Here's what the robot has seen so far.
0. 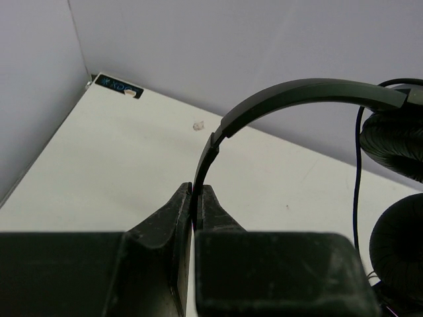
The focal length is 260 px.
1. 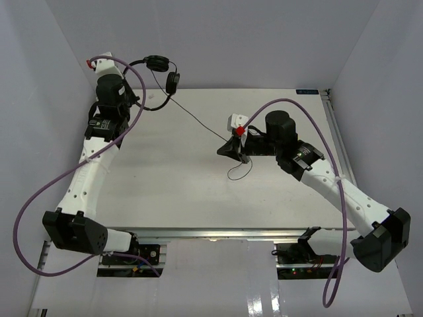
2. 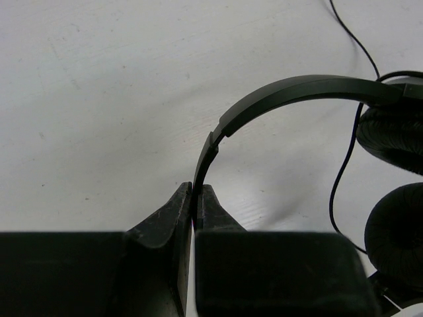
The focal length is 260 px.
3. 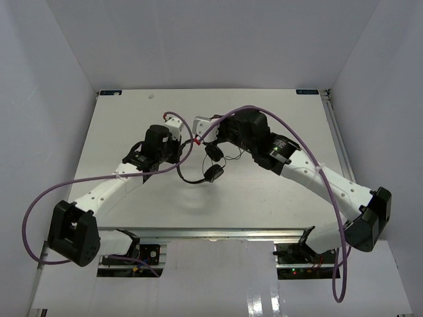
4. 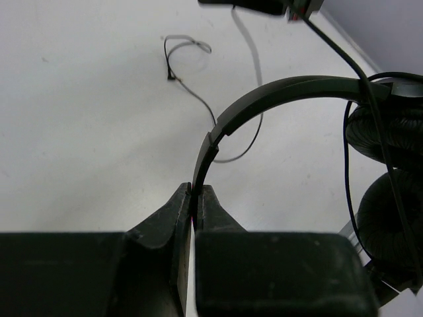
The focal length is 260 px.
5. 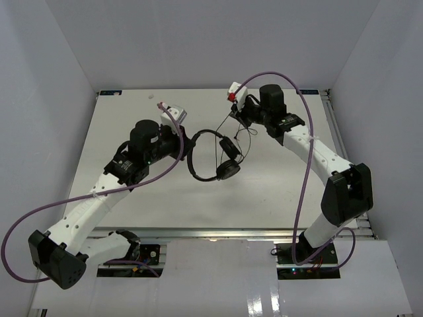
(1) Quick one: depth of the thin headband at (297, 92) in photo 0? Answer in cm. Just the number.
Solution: 10.6
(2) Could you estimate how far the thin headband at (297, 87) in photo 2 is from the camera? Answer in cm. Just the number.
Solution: 10.6
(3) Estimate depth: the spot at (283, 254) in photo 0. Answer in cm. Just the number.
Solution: 3.3
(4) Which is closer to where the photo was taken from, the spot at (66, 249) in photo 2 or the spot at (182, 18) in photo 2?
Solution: spot at (66, 249) in photo 2
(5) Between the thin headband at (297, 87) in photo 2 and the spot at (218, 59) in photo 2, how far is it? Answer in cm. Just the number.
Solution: 20.2
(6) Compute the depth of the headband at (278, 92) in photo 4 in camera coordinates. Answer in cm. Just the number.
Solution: 10.8
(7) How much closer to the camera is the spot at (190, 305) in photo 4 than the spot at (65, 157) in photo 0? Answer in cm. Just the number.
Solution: 14.4
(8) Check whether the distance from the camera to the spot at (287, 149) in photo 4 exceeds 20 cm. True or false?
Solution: true
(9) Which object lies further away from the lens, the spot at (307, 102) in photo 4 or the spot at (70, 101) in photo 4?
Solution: spot at (307, 102) in photo 4
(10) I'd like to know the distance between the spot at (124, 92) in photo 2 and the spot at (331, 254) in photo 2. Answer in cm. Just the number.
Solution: 28.1
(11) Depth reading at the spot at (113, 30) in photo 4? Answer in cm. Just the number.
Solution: 47.2
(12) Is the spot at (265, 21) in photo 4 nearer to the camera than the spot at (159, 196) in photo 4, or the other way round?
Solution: spot at (159, 196) in photo 4
